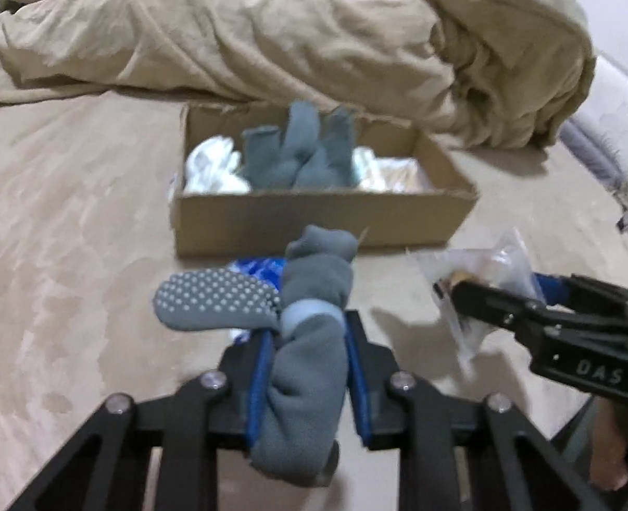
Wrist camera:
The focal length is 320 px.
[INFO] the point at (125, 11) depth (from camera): 27.0 cm
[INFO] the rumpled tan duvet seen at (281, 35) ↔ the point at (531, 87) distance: 41.3 cm
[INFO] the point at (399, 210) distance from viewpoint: 23.7 cm
